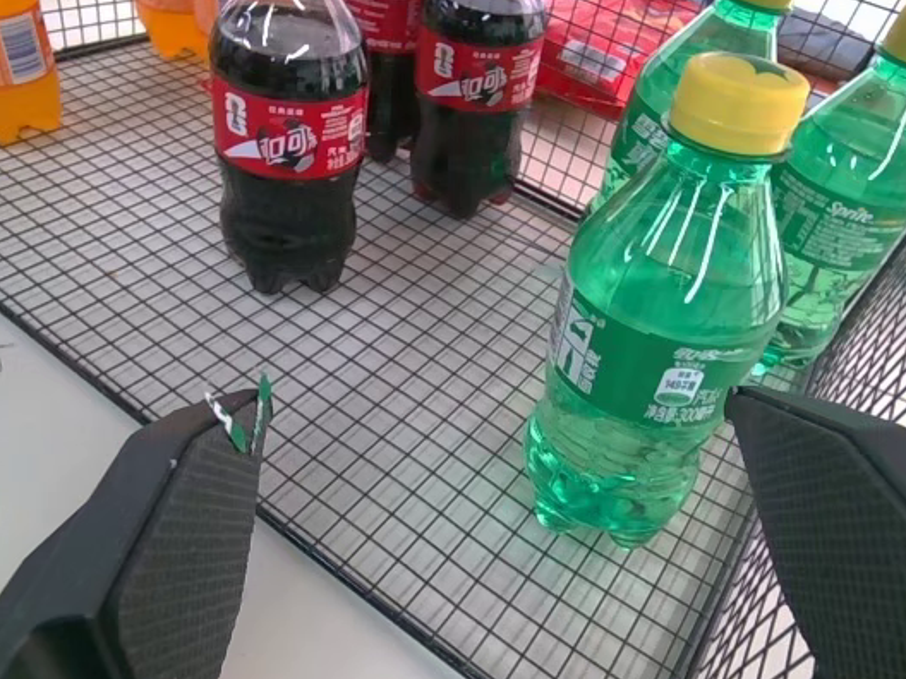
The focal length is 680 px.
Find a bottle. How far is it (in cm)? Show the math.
Location: (671, 302)
Endpoints: (566, 271), (774, 323)
Span in the image = sqrt((774 - 566)**2 + (323 - 271)**2) = 214 px
Actual span ~ 5.7 cm
Distance = focal length * actual span / span in the image = 680 * 5.7 / 214 = 18.1 cm
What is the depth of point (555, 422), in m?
0.22
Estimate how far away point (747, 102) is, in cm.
15.3
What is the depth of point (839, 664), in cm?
7.5
